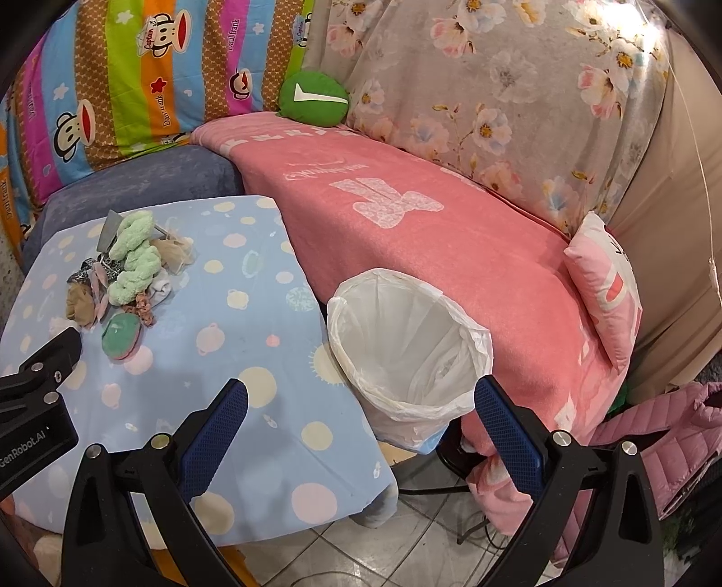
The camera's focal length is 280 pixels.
Question: What depth would a depth sensor at the camera report for pixel 511,124, in cm? Number only.
Answer: 73.1

Question: How far is pixel 142,312 from me, looking through this camera, in cm? Number only.
Answer: 29.3

Question: How much distance separates the camera from pixel 517,300, in cm? Number only.
Answer: 49.3

Question: Give me the depth of pixel 194,92. Answer in cm. Number only.
Answer: 71.6

Question: What is the distance between pixel 198,294 and pixel 142,312, measured point to point, in cm? Number only.
Answer: 10.0

Question: Under 20 centimeters from the camera, pixel 198,294? Yes or no?
Answer: No.

Question: How much distance separates the camera from pixel 569,130, in cm? Number only.
Answer: 60.0

